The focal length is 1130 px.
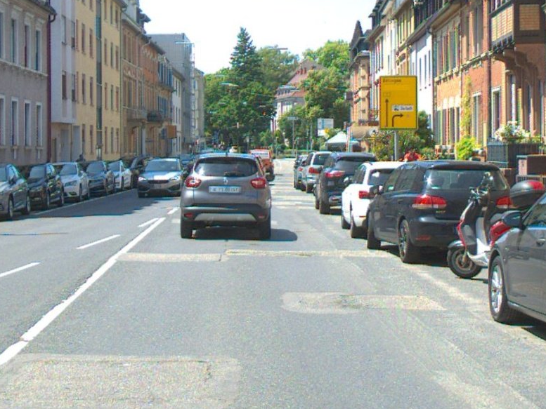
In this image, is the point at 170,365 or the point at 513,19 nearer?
the point at 170,365

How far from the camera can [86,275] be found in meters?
15.9

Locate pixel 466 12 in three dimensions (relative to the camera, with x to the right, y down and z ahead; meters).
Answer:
(7.80, -7.37, 45.59)

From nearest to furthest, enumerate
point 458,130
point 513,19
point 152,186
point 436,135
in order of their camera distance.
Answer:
point 513,19, point 152,186, point 458,130, point 436,135

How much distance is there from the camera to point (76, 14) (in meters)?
59.4

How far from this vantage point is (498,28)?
3432 cm

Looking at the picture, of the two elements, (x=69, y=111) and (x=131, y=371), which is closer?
(x=131, y=371)

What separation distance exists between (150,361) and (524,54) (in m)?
25.1

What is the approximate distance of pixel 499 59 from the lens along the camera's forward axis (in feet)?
116

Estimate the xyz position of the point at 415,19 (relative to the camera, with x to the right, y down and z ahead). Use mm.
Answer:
(8433, -10434, 67097)

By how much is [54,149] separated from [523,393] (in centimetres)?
5075

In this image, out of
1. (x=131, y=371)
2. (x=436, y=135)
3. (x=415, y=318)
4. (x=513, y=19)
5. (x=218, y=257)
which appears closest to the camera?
(x=131, y=371)

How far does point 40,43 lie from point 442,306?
4321cm

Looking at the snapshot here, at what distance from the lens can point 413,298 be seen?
13.4 meters

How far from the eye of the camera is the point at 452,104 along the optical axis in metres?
51.1

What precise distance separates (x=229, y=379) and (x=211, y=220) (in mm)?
12733

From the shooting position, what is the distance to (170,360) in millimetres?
8998

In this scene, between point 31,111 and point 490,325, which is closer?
point 490,325

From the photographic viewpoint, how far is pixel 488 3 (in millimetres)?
40827

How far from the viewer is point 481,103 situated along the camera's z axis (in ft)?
138

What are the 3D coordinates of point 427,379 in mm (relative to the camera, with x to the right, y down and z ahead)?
(1116, 1208, 8311)

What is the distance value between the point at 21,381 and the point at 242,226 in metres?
12.9

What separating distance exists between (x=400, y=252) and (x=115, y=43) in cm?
6117
